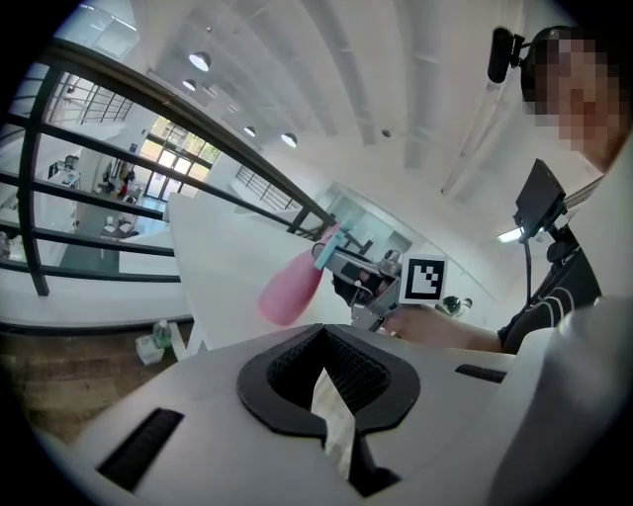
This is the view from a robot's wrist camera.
Depth to the surface at (298, 135), please. Approximately 17.2 feet.
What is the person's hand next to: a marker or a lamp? Marker
Depth reading at the surface at (394, 184)? I'd estimate 12.5 feet.
what is distance between the surface at (394, 274) and the bottle @ (293, 288) Around 0.5 feet.
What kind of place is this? It is a bright indoor space with a high white ceiling and a dark-railed balcony overlooking a lower floor.
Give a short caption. Person working with a gripper upstairs
How far away does the bottle @ (293, 288) sit from the point where this was shot? Maybe 0.8 feet.
